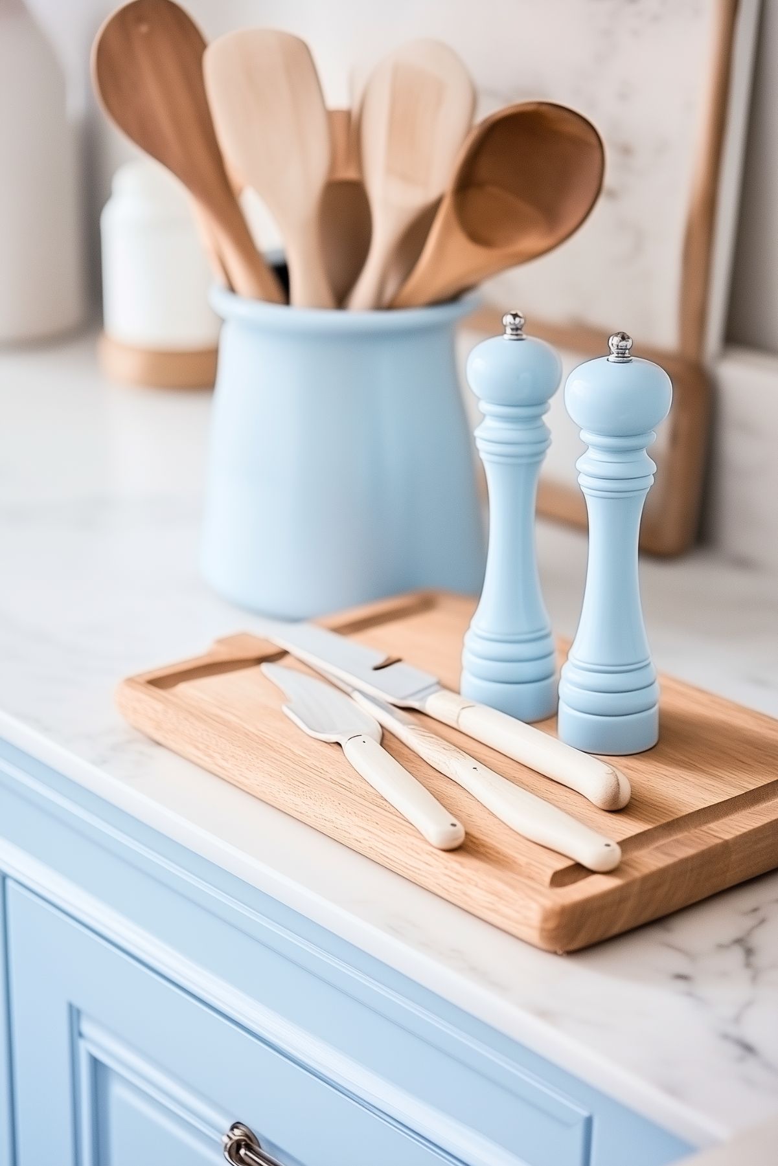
(1) Find the real distance, not the image one, between the white ceramic canister at [154, 283] and the wooden ladle at [508, 199].
Solution: 0.62 m
(2) is the camera less than 3 m away from the light blue utensil crock
Answer yes or no.
Solution: yes
(3) how far away is the spot at [705, 645] from the camera in this shot
Solution: 1.34 m
(4) Depth of the ivory-handled knife at [448, 710] from the viewer?
Solution: 1.15 m
(5) Give me the range from the camera to the wooden ladle at [508, 199].
Solution: 1.28 m
(6) At what distance from the camera does the wooden spoon at [275, 140] appear?
Solution: 1.27 m
